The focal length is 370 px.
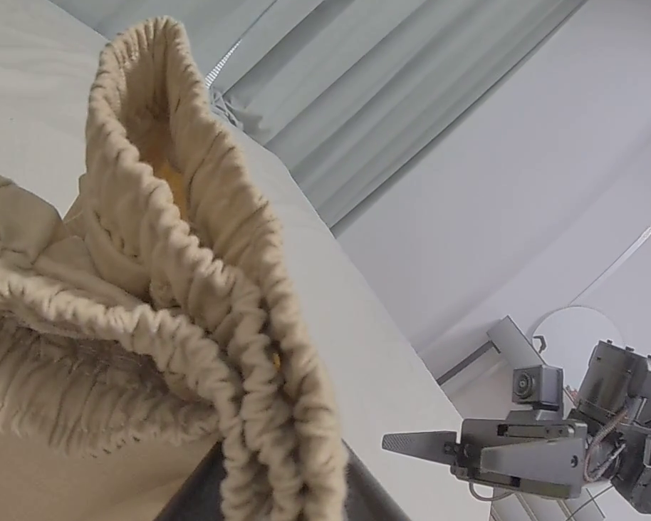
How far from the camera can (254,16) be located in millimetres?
1056

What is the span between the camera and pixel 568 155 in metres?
1.89

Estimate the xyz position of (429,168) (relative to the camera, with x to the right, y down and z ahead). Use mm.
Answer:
(621, -534, 2126)

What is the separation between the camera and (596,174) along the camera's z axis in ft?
6.04

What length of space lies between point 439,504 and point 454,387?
2.09 meters

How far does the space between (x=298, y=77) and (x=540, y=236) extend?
1581mm

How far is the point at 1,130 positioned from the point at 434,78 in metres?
1.87

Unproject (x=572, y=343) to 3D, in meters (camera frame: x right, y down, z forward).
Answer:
(1.676, 0.560, 2.266)

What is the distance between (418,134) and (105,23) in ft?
5.34

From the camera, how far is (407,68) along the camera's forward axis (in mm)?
1604

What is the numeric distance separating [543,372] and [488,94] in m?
2.24

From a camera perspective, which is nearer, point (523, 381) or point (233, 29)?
point (523, 381)

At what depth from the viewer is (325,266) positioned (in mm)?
960

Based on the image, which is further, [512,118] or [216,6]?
[512,118]

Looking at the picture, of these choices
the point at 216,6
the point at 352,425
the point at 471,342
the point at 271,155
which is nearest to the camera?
the point at 352,425

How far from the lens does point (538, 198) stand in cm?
194.5

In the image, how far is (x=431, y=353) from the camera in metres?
2.45

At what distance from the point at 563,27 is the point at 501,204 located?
1266mm

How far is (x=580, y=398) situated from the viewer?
273mm

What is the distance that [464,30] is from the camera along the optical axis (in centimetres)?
155.4

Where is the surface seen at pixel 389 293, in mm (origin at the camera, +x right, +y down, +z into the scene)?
(376, 194, 2159)

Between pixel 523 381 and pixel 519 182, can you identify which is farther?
pixel 519 182

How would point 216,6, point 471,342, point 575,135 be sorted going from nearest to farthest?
point 216,6, point 575,135, point 471,342
